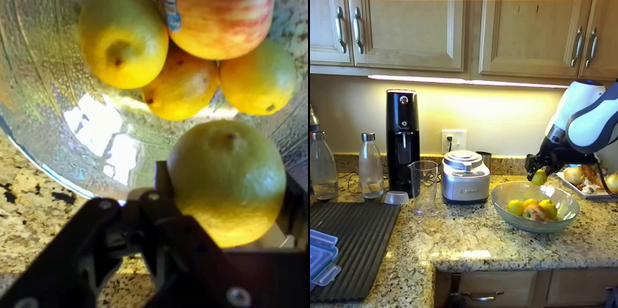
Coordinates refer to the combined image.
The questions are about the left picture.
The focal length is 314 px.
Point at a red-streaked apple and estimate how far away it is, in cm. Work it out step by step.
Pixel: (221, 26)
Opposite edges: (168, 29), (268, 29)
Apparent size = 268 - 168 = 100 px
Actual size ≈ 6.3 cm
Depth = focal length × actual size / apparent size = 314 × 6.3 / 100 = 19.8 cm
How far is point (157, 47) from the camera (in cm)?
19.8
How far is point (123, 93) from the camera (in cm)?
30.6
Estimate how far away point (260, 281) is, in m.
0.084
